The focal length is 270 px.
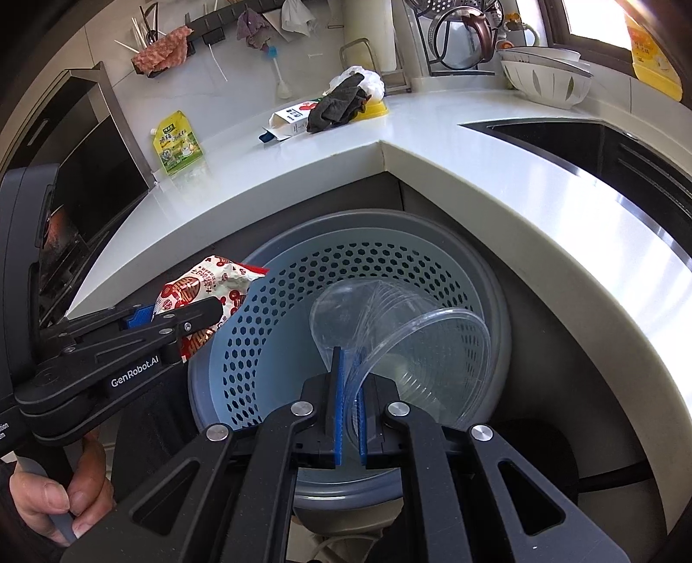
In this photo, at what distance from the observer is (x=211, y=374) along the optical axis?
0.213 m

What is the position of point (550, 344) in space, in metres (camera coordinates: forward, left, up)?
(0.128, -0.127, -0.031)

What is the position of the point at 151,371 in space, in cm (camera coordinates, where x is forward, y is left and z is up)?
(8.2, 7.7, -3.0)

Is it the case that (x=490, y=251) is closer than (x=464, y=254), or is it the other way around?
(x=490, y=251)

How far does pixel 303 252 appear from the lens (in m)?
0.298

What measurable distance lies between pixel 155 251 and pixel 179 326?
0.583ft

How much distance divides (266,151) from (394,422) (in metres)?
0.382

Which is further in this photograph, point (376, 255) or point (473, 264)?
point (376, 255)

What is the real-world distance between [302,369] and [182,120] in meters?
0.758

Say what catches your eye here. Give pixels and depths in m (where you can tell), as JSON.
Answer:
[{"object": "black sink", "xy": [606, 143]}, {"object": "clear plastic cup", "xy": [410, 338]}, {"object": "bin", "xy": [367, 268], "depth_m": 0.318}]

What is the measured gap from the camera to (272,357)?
321 mm

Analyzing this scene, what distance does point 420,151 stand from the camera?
193 millimetres

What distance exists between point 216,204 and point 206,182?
0.134m

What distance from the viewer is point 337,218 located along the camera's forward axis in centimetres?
27.4

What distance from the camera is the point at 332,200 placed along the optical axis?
274 millimetres

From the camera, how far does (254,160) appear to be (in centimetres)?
31.3

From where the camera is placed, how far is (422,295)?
0.966 ft

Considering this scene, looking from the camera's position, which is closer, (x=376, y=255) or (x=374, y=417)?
(x=374, y=417)
